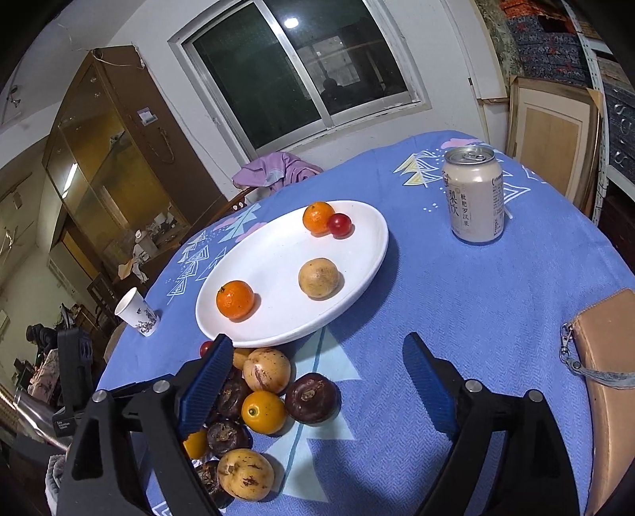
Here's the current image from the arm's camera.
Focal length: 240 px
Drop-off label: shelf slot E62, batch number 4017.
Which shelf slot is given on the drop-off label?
The shelf slot is E62.
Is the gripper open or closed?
The gripper is open.
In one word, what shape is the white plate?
Oval
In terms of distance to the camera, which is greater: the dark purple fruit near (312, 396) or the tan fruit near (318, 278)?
The tan fruit.
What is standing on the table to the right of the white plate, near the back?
A drink can
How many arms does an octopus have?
An octopus has eight arms.
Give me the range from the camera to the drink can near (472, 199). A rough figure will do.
About 7 inches.
